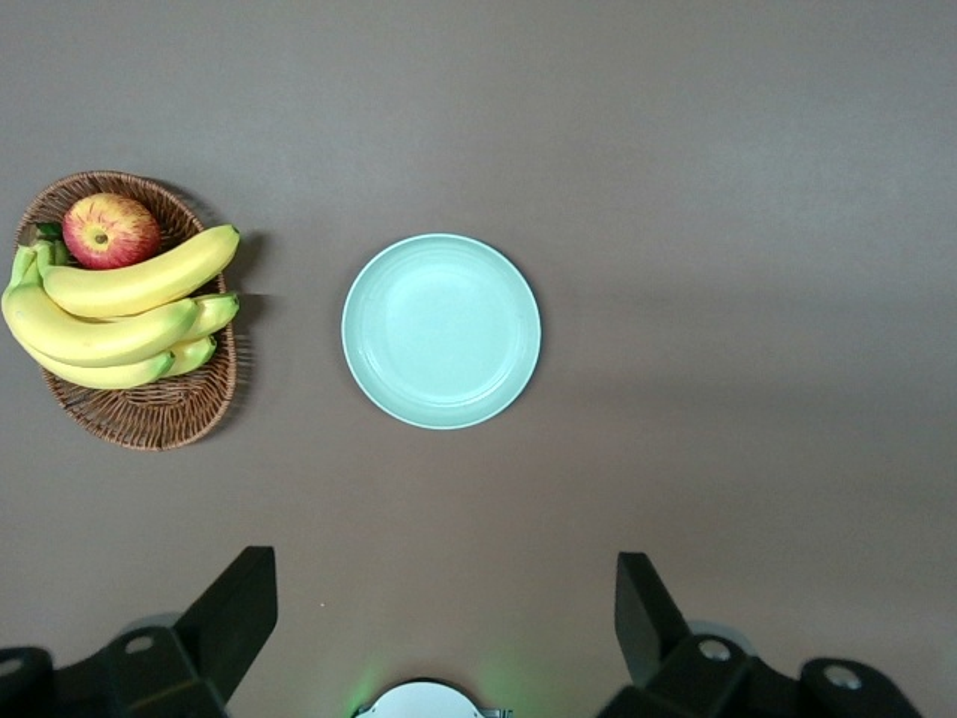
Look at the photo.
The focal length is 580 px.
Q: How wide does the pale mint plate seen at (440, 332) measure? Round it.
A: about 0.20 m
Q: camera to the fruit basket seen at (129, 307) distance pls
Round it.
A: about 0.51 m
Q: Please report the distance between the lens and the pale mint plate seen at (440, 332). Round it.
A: about 0.60 m
